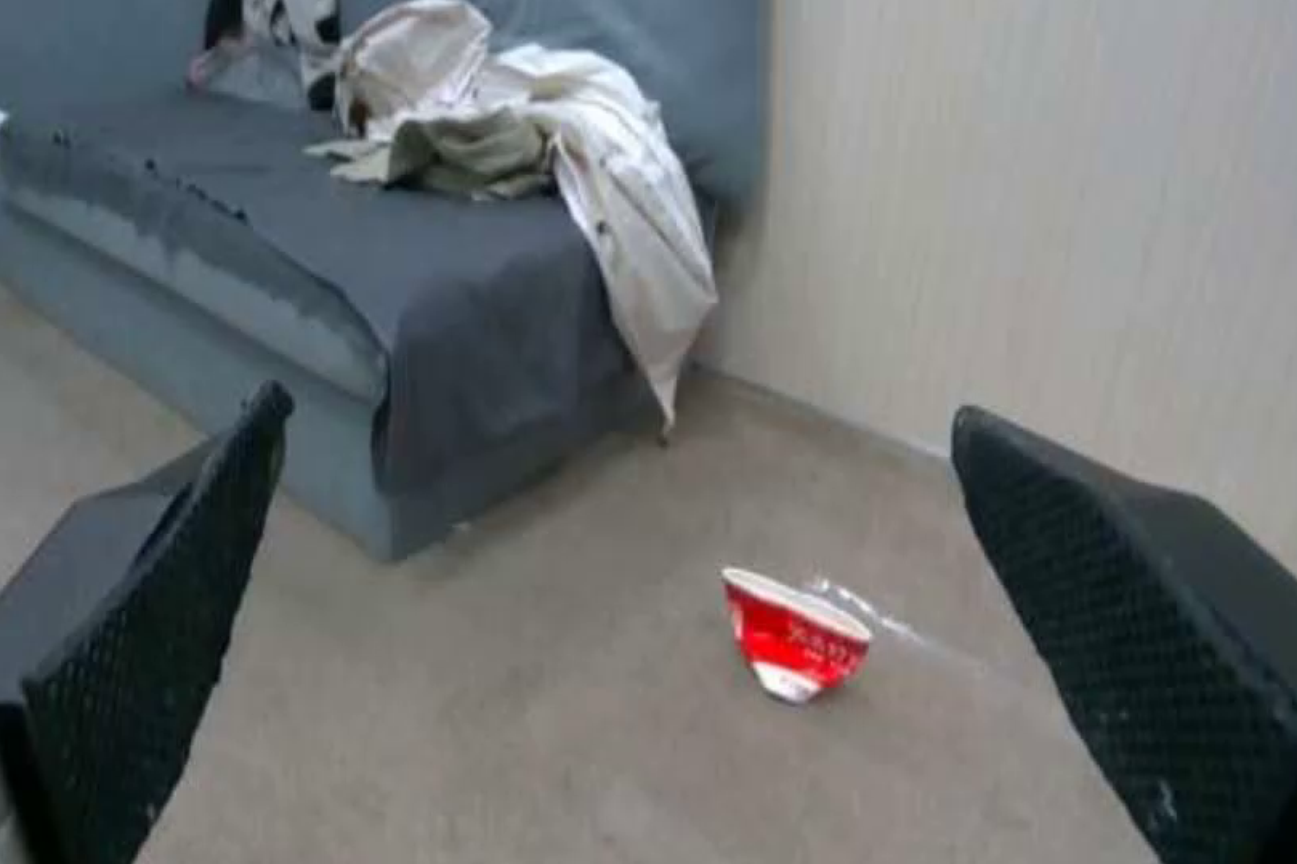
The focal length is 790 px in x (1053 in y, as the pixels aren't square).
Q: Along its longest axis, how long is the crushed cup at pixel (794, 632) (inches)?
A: 5.2 inches
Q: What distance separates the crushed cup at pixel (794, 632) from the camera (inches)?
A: 32.1 inches
